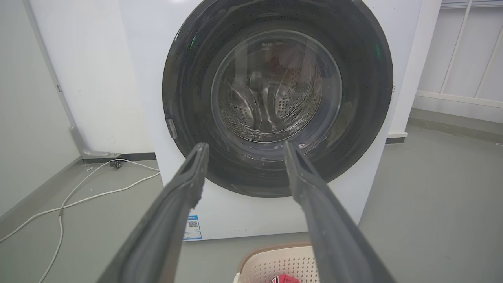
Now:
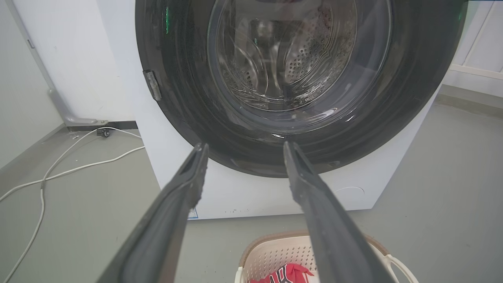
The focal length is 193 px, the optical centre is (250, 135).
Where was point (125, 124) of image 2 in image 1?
[135, 156]
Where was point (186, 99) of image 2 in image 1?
[195, 137]
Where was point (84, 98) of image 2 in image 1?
[101, 133]
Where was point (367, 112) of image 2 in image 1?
[334, 142]
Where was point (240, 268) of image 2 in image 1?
[238, 273]
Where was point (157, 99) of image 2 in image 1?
[174, 137]
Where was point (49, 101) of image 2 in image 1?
[70, 137]
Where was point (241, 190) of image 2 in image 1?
[239, 211]
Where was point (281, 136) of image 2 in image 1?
[269, 163]
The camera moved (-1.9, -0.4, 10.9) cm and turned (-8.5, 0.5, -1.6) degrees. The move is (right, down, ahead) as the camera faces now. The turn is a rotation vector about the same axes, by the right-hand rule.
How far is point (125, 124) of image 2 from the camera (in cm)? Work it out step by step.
Same point in image 1: (135, 156)
Lens distortion: small
Without the rotation = (135, 156) rotated by (8.5, -0.5, 1.6) degrees = (133, 124)
Parallax in x = 133 − 125 = 8 px, too small to triangulate
Depth ≈ 103.6 cm
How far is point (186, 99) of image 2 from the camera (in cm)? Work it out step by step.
Same point in image 1: (195, 137)
Lens distortion: small
Without the rotation = (195, 137) rotated by (8.5, -0.5, 1.6) degrees = (193, 107)
Parallax in y = 107 − 99 = 8 px, too small to triangulate
Depth ≈ 32.6 cm
